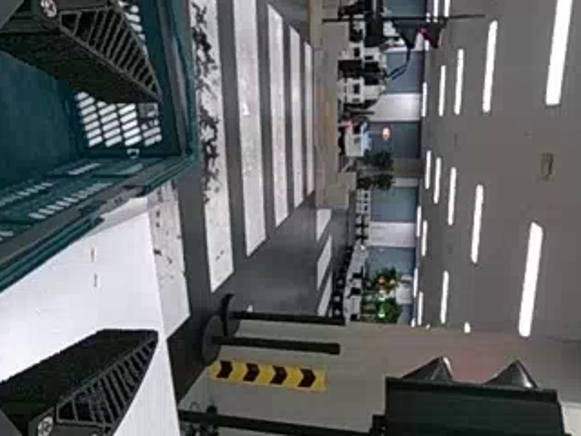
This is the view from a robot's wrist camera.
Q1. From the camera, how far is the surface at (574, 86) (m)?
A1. Looks like 3.175 m.

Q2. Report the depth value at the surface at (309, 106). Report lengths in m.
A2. Maybe 5.971 m.

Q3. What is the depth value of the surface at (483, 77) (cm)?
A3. About 607.8 cm from the camera.

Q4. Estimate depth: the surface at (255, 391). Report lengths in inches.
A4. Maybe 105.0 in.

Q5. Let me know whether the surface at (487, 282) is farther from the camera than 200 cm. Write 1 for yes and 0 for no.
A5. 1

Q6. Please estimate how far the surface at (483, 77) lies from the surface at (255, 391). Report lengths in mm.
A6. Roughly 5848 mm in a straight line.

